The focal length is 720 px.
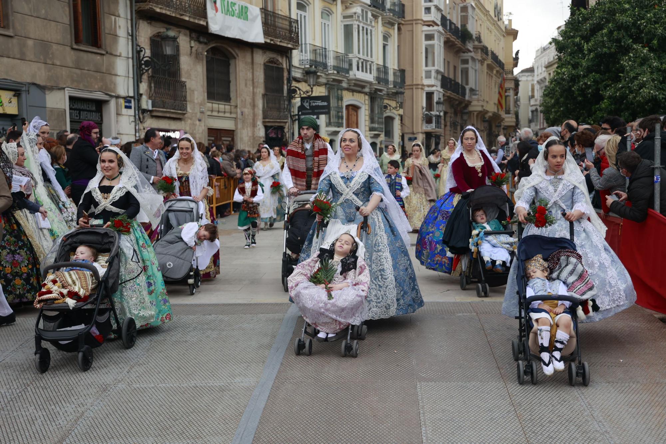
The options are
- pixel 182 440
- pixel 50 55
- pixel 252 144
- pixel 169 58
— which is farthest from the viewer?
pixel 252 144

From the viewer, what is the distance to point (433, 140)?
152ft

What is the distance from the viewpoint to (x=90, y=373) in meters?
5.61

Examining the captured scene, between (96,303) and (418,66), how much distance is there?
133 feet

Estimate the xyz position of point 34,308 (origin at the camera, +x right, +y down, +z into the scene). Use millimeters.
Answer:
(-3301, 960, 7898)

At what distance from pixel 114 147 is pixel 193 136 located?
15360 millimetres

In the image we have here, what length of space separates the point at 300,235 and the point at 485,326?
8.11 ft

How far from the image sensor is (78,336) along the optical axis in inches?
217

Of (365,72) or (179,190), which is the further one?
(365,72)

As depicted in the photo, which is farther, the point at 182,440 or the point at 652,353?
the point at 652,353

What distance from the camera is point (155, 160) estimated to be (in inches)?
405

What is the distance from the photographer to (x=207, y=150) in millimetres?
19906

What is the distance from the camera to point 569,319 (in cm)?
496

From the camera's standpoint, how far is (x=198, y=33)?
2236 cm

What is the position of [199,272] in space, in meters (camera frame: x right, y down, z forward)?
(-1.68, 0.63, 8.99)

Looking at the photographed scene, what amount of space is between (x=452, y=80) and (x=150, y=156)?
4146 centimetres

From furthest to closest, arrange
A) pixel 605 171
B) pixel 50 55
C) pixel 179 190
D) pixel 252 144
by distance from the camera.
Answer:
1. pixel 252 144
2. pixel 50 55
3. pixel 179 190
4. pixel 605 171

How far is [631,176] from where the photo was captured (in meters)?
6.83

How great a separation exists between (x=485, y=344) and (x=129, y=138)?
15.1 metres

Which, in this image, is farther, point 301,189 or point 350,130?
point 301,189

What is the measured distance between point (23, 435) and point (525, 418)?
3.18 meters

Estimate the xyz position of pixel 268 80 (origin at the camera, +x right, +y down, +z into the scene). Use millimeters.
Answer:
(-2386, -5214, 26344)

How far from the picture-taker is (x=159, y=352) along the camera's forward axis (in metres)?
6.12
